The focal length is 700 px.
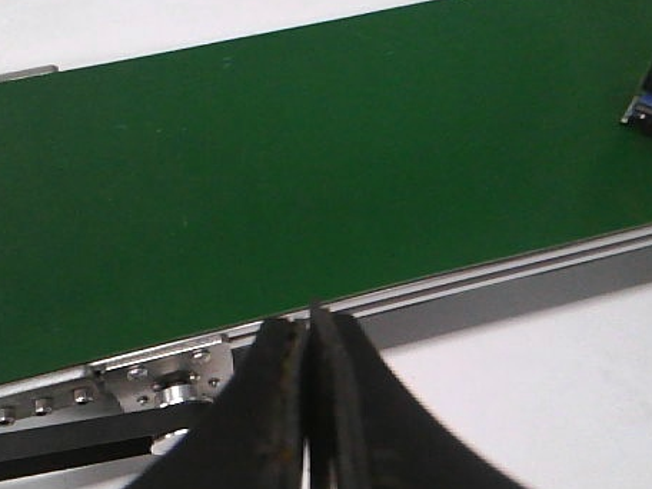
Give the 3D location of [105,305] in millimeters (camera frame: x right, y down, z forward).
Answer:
(-87, 24, 277)

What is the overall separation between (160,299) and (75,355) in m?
0.037

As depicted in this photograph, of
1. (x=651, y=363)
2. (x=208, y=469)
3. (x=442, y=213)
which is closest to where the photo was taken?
(x=208, y=469)

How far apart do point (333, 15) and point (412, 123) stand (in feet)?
0.535

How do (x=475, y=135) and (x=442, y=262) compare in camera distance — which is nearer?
(x=442, y=262)

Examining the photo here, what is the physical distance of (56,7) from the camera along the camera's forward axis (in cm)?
44.5

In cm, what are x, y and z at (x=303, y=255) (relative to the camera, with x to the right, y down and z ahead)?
(-0.9, 0.4, 28.9)

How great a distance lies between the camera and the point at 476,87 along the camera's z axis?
334 mm

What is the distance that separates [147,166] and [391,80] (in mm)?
122

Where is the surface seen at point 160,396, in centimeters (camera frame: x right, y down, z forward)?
(-6.8, 6.2, 29.0)

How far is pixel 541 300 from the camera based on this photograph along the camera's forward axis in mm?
351

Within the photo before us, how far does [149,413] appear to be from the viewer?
27.8 cm

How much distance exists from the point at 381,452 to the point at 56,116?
291mm

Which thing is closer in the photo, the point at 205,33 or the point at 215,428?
the point at 215,428

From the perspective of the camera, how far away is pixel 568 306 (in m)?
0.356

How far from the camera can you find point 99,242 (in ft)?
0.951

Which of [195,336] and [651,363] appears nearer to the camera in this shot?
[195,336]

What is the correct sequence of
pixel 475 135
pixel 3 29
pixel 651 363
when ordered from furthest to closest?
pixel 3 29
pixel 651 363
pixel 475 135

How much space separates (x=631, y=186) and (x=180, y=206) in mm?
195

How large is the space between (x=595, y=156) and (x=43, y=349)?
0.805ft

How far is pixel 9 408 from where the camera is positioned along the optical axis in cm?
26.3

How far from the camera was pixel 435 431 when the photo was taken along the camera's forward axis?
79mm

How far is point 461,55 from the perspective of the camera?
343mm
